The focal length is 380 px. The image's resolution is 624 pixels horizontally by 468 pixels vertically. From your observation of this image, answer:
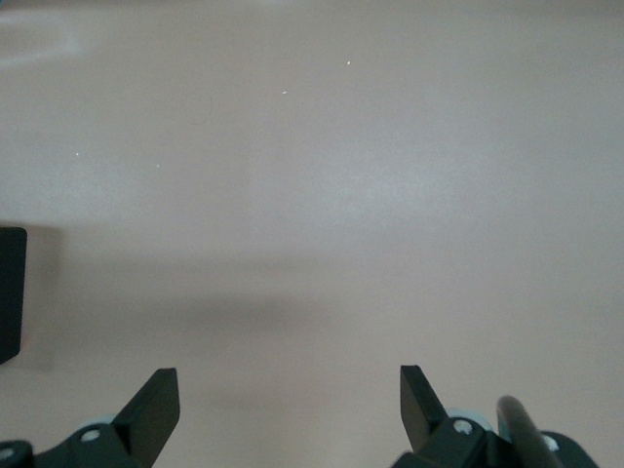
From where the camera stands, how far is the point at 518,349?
61.9cm

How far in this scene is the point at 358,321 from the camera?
62.5cm

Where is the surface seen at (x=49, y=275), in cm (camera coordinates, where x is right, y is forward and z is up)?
(-45.2, 63.7, -6.8)

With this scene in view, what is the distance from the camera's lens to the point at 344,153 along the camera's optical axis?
2.004ft

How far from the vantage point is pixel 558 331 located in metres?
0.616

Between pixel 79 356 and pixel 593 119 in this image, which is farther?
pixel 79 356

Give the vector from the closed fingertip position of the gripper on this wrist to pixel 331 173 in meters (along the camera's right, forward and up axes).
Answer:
(0.038, 0.449, 0.161)

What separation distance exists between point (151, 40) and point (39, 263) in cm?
41.9

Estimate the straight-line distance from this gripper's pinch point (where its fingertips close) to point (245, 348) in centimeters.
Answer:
49.8

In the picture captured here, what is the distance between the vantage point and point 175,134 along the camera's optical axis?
0.617 metres

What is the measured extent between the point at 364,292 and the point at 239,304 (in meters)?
0.208

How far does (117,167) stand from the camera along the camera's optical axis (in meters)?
0.623

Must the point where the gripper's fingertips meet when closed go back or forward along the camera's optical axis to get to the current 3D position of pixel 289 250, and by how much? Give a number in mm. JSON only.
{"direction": "forward", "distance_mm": 458}

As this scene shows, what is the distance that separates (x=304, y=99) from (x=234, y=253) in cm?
27.4

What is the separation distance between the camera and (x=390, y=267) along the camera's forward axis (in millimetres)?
619

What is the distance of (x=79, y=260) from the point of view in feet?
2.080

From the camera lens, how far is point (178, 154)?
61.9 cm

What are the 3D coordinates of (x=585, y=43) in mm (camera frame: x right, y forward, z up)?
(426, 588, 302)

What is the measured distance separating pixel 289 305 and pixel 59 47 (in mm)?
569

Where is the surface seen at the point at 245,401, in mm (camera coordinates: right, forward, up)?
(-118, 638, -281)

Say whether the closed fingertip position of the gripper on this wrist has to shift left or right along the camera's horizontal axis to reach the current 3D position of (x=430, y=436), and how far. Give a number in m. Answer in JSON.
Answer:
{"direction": "right", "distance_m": 0.046}

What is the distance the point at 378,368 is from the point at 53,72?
72.9 centimetres

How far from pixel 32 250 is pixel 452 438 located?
29.25 inches

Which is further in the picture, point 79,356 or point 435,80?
point 79,356
